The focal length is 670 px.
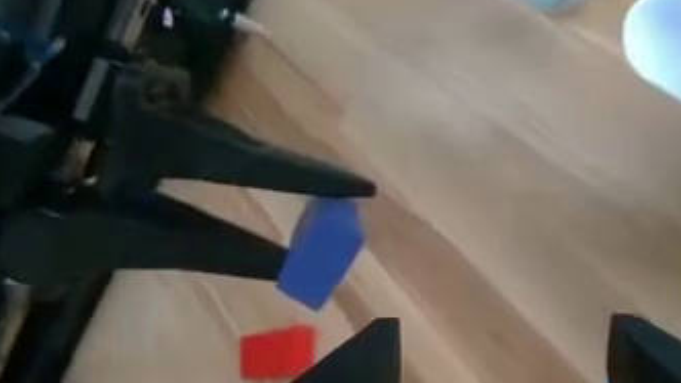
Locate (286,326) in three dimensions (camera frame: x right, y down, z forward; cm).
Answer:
(-3.6, 9.5, 47.2)

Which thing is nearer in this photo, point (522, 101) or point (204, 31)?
point (522, 101)

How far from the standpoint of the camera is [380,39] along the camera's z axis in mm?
454

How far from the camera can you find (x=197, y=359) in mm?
544

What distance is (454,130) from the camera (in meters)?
0.392

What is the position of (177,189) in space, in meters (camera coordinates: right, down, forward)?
(-0.138, -0.001, 0.610)

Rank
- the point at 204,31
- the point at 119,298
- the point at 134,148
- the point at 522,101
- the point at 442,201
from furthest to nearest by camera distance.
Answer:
the point at 119,298 > the point at 204,31 > the point at 442,201 > the point at 522,101 > the point at 134,148

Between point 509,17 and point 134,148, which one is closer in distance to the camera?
point 134,148

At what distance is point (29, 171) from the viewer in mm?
181

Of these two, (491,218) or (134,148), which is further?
(491,218)

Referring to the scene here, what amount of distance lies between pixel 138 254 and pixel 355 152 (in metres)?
0.268

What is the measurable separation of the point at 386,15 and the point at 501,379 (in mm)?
252

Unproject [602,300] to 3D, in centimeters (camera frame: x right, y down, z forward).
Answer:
(12.5, 5.2, 30.2)

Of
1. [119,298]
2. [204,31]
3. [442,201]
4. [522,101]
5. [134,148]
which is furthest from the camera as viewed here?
[119,298]

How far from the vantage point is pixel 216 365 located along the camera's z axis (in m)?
0.525

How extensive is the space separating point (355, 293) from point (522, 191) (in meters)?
0.134

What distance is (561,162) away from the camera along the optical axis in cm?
33.4

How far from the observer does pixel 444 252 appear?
380 millimetres

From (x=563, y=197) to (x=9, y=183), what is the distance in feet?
0.805

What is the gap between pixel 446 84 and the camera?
403 millimetres

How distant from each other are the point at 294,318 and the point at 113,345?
25.9 centimetres

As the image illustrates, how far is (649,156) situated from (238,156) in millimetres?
201

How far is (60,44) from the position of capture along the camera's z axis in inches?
7.47
